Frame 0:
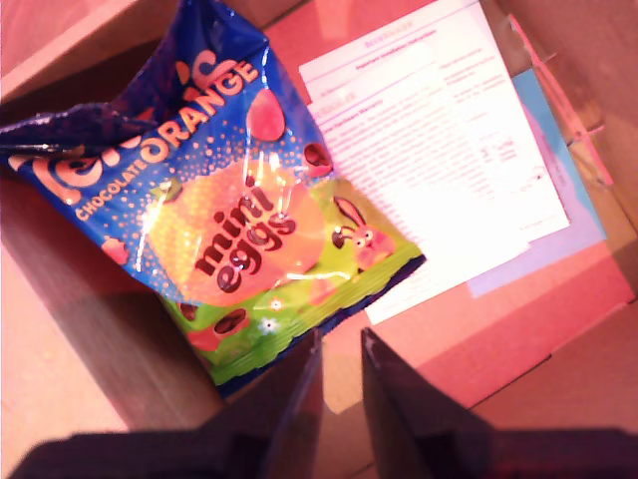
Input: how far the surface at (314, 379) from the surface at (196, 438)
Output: 6 cm.
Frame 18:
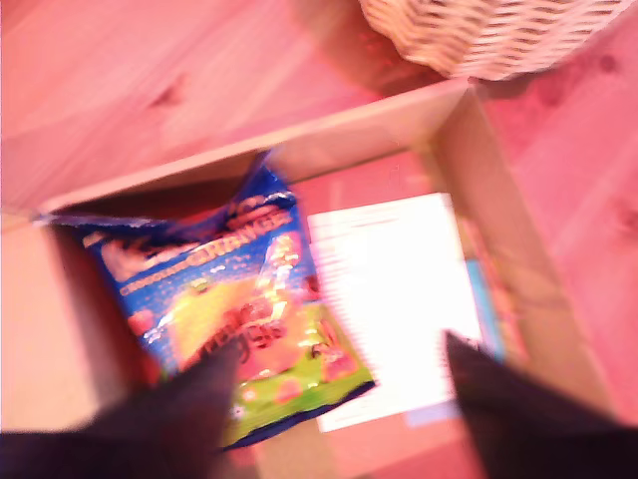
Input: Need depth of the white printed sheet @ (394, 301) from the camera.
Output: 25 cm.
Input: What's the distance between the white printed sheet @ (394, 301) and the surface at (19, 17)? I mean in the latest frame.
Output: 28 cm.
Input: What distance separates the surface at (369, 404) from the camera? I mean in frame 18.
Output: 24 cm.
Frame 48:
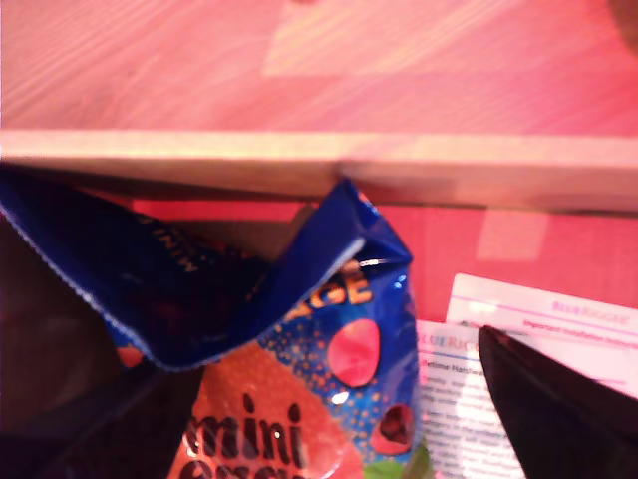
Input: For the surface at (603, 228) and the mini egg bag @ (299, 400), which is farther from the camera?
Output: The surface at (603, 228).
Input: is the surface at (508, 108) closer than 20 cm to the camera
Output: Yes.
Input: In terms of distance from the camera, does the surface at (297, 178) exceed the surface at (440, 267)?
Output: No.
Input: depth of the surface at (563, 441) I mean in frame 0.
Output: 6 cm.
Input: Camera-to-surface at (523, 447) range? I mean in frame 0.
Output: 5 cm.
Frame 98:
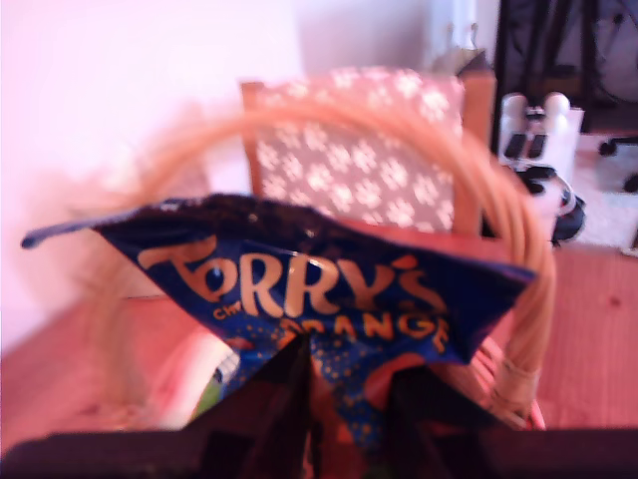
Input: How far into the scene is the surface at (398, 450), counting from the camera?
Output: 10 cm.
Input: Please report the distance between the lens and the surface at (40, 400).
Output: 41 cm.
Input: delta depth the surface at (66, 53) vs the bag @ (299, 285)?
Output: 36 cm.
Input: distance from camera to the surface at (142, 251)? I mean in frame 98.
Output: 11 cm.
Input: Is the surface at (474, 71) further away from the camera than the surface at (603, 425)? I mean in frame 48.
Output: Yes.
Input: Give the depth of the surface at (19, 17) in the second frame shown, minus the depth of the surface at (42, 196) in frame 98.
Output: -19 cm.
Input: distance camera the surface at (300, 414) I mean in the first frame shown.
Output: 10 cm.
